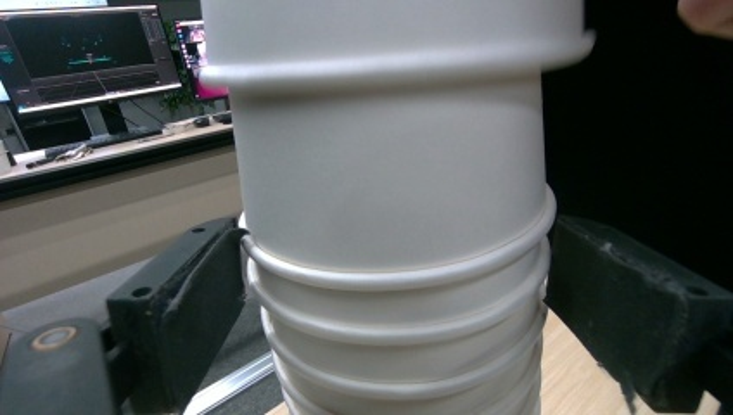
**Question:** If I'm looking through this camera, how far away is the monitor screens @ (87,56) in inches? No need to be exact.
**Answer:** 60

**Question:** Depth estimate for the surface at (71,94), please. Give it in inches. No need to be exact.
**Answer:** 59

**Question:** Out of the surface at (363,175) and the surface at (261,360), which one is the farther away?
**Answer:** surface at (261,360)

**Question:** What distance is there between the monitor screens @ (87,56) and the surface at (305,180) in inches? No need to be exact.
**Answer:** 76

